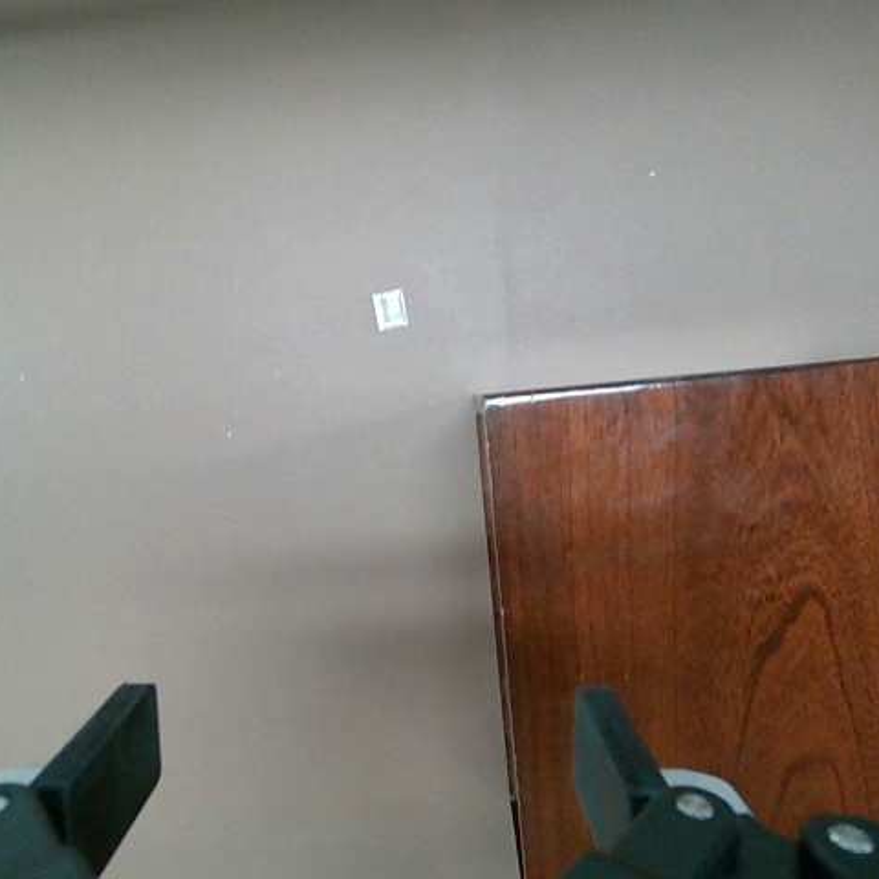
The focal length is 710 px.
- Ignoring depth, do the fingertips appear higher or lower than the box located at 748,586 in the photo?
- In the photo, the fingertips appear lower than the box located at 748,586.
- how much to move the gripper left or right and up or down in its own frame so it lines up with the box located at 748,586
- Move 18.5 cm right and 2.6 cm down.
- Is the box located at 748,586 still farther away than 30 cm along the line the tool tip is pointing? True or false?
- false
